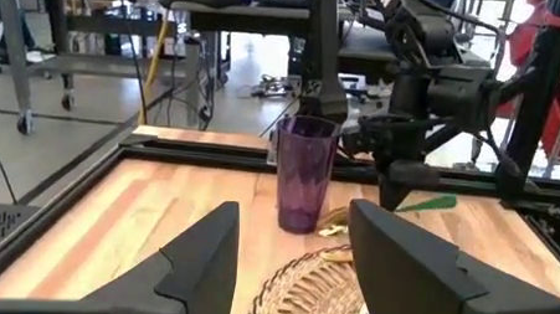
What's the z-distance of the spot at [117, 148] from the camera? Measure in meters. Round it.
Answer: About 0.78 m.
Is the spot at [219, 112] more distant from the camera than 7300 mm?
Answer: No.
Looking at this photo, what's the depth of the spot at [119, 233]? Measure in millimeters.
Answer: Close to 558 mm.
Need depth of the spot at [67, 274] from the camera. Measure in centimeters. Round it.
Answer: Roughly 47 cm.
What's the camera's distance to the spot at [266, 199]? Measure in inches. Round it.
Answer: Estimated at 27 in.
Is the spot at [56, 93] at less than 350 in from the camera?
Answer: Yes.
